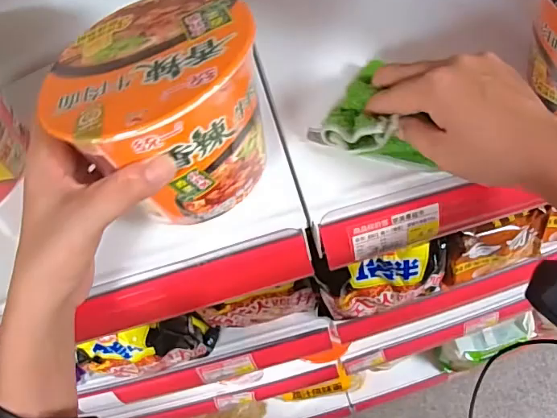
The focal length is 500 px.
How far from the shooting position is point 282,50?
417 millimetres

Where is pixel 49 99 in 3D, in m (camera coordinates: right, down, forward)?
(-0.135, -0.066, 0.264)

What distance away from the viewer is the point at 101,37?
29.1 centimetres

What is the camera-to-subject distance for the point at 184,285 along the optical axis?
342mm

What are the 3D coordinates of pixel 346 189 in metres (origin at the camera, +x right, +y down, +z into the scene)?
(0.047, -0.013, 0.345)

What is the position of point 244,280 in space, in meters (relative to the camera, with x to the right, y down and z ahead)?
(-0.024, 0.050, 0.344)

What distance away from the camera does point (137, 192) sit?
9.89 inches

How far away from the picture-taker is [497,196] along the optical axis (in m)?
0.35

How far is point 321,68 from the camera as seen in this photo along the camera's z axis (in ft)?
1.32

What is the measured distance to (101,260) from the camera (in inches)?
13.94

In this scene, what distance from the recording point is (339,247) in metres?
0.35

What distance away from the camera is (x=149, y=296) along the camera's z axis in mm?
343
